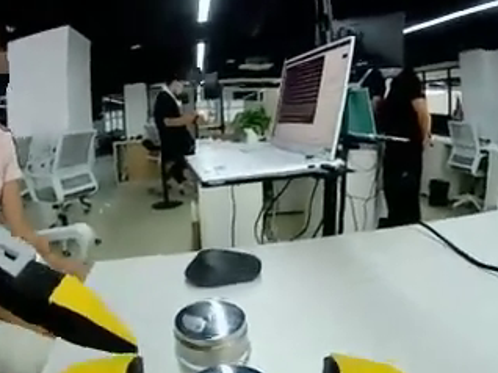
Suppose both were swapped for identical balls at the same spots. Which ball would appear tinier, the monitor at (315, 77) or the steel lid at (213, 322)?
the monitor
Which piece, right or left, would the monitor at (315, 77) land in if the picture were sliced top to bottom at a point between the monitor at (315, 77) and the steel lid at (213, 322)?
right
